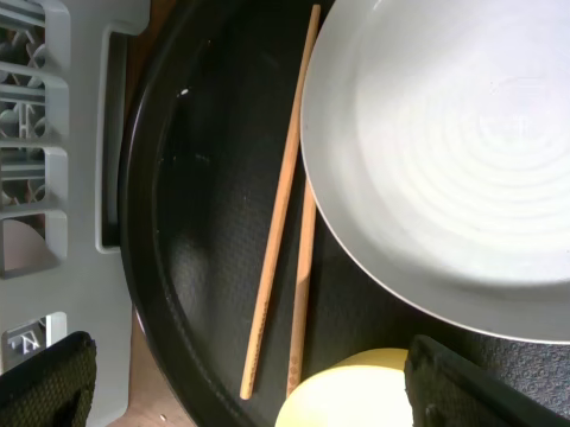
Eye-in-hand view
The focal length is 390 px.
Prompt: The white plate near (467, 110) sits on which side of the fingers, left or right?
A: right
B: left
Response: A

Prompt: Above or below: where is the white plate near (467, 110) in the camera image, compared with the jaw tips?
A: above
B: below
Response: A

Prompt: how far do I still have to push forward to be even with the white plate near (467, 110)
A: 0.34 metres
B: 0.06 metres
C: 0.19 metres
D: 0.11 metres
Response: D

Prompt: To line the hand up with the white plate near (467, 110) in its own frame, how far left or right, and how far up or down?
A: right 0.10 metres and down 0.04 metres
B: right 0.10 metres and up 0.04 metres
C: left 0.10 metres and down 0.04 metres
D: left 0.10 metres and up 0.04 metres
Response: B

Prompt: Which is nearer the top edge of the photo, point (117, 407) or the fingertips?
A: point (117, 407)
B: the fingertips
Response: B

